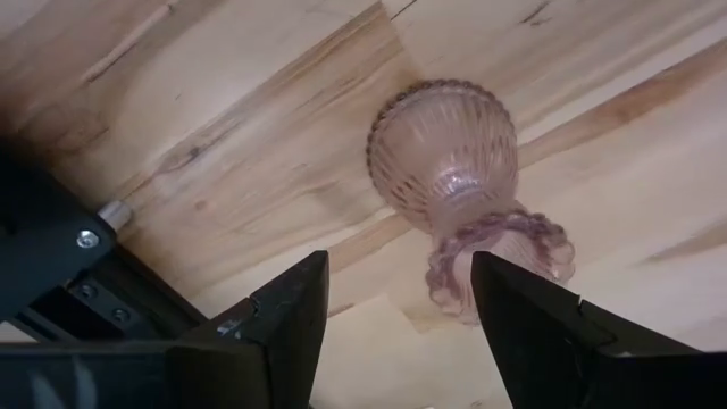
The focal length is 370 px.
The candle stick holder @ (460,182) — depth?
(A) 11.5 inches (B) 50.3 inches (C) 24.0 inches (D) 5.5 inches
D

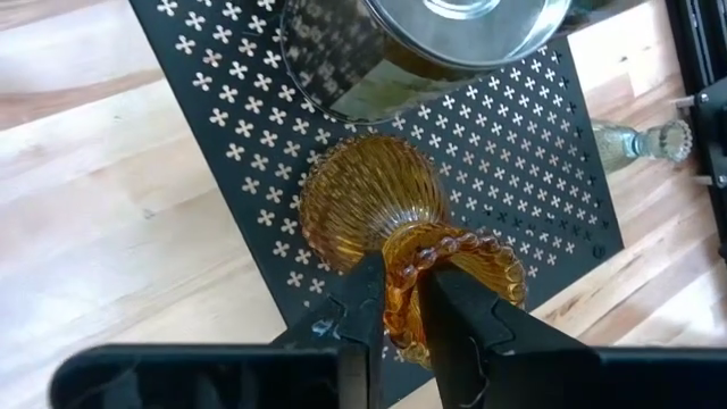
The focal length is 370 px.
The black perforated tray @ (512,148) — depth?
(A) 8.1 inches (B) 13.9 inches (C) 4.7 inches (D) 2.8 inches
A

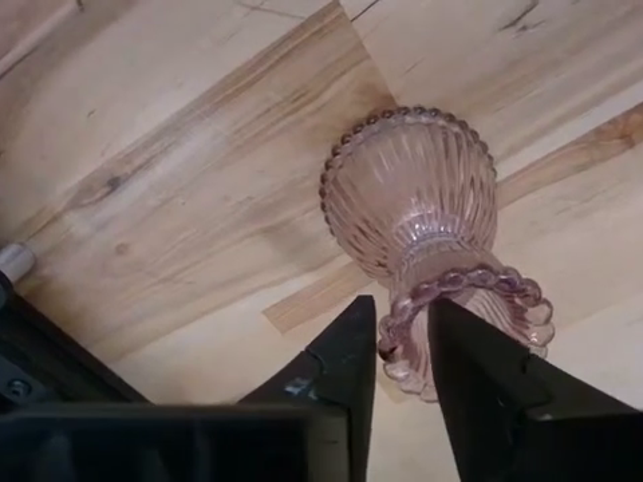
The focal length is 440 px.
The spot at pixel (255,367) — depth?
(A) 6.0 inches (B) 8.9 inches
B

